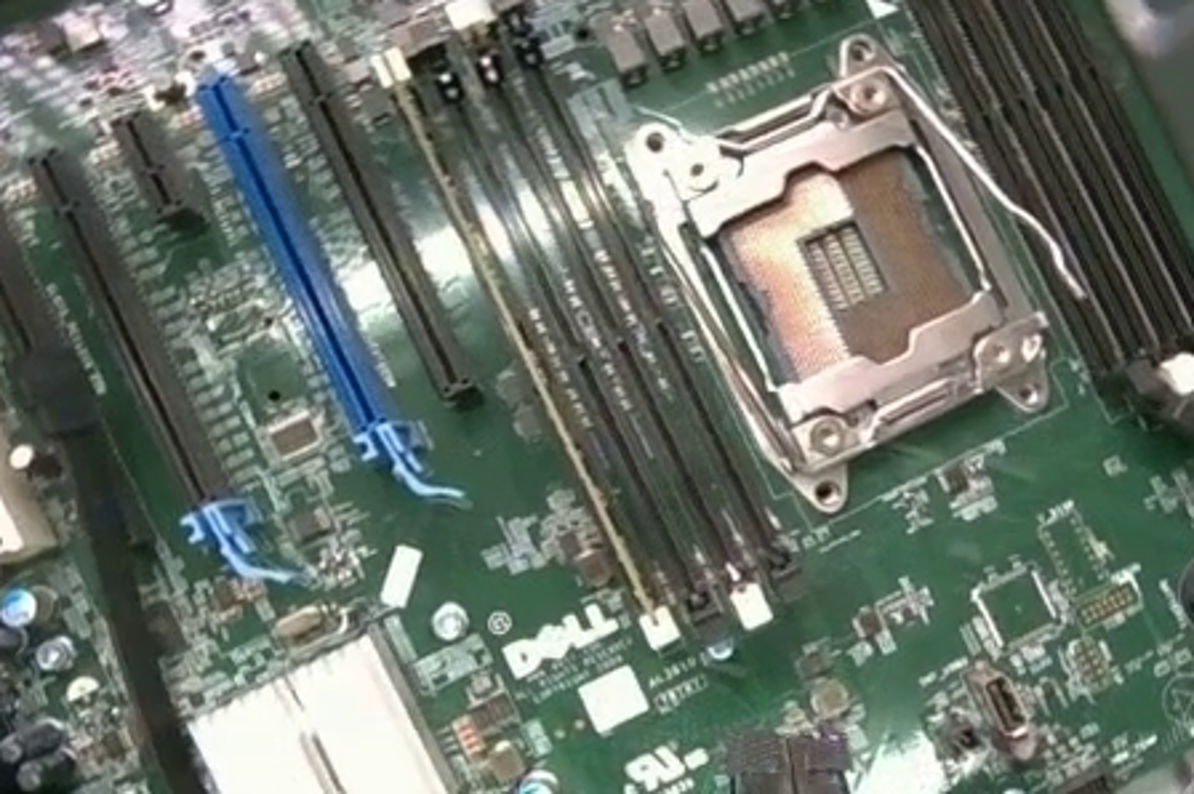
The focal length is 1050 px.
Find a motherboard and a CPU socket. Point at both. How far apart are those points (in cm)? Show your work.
Motherboard: pixel (616, 249), depth ≈ 25.0 cm
CPU socket: pixel (854, 289), depth ≈ 25.6 cm
Gap across the image ≈ 5.8 cm
Depth gap = 25.6 − 25.0 = 0.6 cm
Distance = √(gap across the image² + depth gap²) = √(5.8² + 0.6²) = 5.8 cm
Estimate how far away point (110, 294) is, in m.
0.23
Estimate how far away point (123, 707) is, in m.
0.24
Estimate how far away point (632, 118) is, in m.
0.26
